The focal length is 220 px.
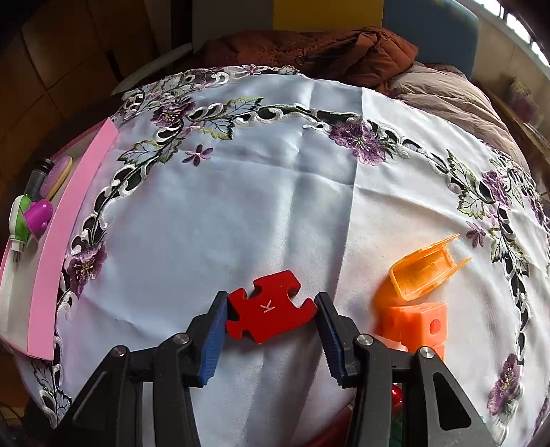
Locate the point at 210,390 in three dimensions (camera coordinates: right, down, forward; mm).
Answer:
(-36, 91, 90)

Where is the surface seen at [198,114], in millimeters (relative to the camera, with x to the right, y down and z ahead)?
(-91, -132, 227)

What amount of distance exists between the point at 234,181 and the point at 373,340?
0.140 m

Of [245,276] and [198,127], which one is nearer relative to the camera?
[245,276]

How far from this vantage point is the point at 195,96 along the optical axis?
25.2 centimetres

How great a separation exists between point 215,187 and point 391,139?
0.597 ft

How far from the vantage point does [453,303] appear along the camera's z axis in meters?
0.111

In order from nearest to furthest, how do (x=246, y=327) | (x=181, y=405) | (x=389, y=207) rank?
(x=181, y=405), (x=246, y=327), (x=389, y=207)

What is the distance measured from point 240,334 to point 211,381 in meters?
0.036

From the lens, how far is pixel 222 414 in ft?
0.270

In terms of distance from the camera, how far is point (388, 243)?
137mm

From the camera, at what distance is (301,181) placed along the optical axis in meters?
0.163

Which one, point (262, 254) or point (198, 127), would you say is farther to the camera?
point (198, 127)

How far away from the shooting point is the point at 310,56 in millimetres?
405

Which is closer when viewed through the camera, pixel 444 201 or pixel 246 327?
pixel 246 327

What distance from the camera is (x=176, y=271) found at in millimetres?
127

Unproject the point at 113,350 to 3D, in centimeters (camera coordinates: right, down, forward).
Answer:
(-6.3, 4.8, 5.6)

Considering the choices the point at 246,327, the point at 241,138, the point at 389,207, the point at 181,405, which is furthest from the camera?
the point at 241,138

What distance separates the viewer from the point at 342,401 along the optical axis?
0.086 m

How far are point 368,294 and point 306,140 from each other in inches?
5.50

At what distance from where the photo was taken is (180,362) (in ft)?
0.196

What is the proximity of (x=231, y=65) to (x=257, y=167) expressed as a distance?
0.431m

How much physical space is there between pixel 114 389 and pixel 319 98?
301 mm
